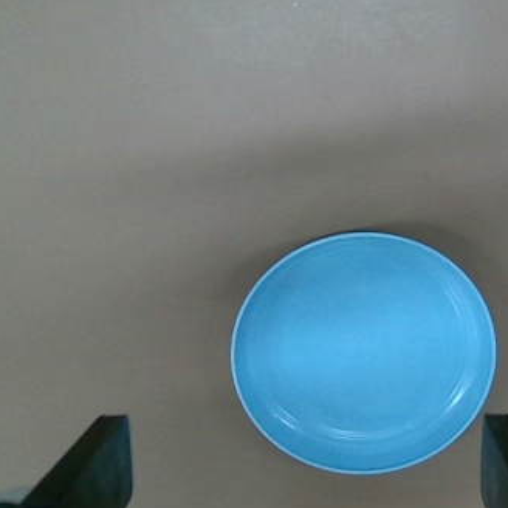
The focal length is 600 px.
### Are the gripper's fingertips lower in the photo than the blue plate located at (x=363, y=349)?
Yes.

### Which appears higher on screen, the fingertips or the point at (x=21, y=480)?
The fingertips.

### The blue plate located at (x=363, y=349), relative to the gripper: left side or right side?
Right.

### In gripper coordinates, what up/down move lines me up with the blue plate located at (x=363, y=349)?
Down by 8.0 cm.

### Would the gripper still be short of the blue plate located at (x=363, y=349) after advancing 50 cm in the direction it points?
No.

